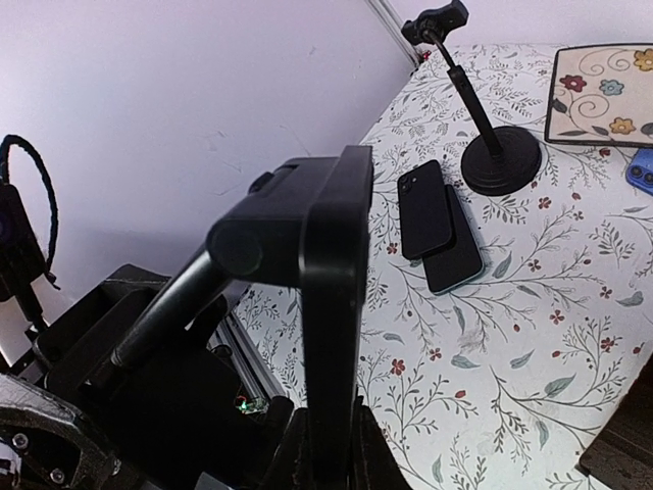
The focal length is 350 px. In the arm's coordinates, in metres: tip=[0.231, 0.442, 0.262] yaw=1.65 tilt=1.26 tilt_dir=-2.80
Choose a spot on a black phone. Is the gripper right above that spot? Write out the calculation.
Black phone: at (424, 216)
Going straight down, the gripper lands at: (512, 447)
Gap right in the image ≈ -0.029 m
Gap up in the image ≈ 0.286 m
Image right, in the arm's axes = (cos(yaw), sin(yaw)) = (cos(1.65), sin(1.65)) = (-0.079, 0.997)
Image up, in the arm's axes = (-sin(yaw), cos(yaw)) = (-0.997, -0.079)
Move = gap right × image right + gap up × image up = -0.029 × (-0.079, 0.997) + 0.286 × (-0.997, -0.079) = (-0.283, -0.052) m
Goal = tip + move = (0.231, 0.442) + (-0.283, -0.052) = (-0.052, 0.390) m
Distance to move = √((-0.283)² + (-0.052)²) = 0.288 m
Lined up (within 0.02 m)? 0.288 ≥ 0.02, so no
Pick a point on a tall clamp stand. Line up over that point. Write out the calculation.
Tall clamp stand: at (502, 158)
Going straight down, the gripper lands at: (512, 447)
Gap right in the image ≈ 0.094 m (measured in the arm's xy plane; from this camera angle, the point appears left of the landing spot)
Gap up in the image ≈ 0.313 m
Image right, in the arm's axes = (cos(yaw), sin(yaw)) = (cos(1.65), sin(1.65)) = (-0.079, 0.997)
Image up, in the arm's axes = (-sin(yaw), cos(yaw)) = (-0.997, -0.079)
Move = gap right × image right + gap up × image up = 0.094 × (-0.079, 0.997) + 0.313 × (-0.997, -0.079) = (-0.319, 0.069) m
Goal = tip + move = (0.231, 0.442) + (-0.319, 0.069) = (-0.088, 0.511) m
Distance to move = √((-0.319)² + 0.069²) = 0.326 m
Lined up to begin with (within 0.02 m)? 0.326 ≥ 0.02, so no
